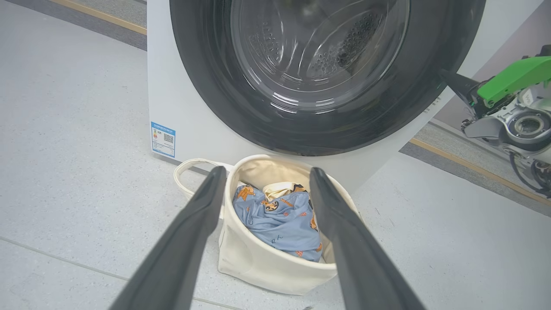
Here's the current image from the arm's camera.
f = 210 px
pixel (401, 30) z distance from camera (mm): 331
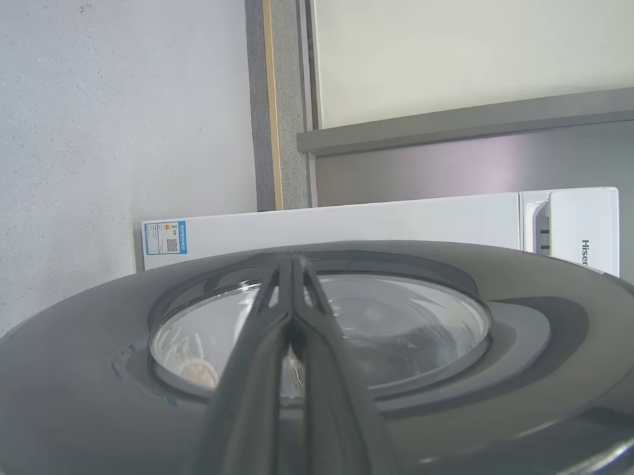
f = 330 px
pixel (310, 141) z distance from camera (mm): 1270
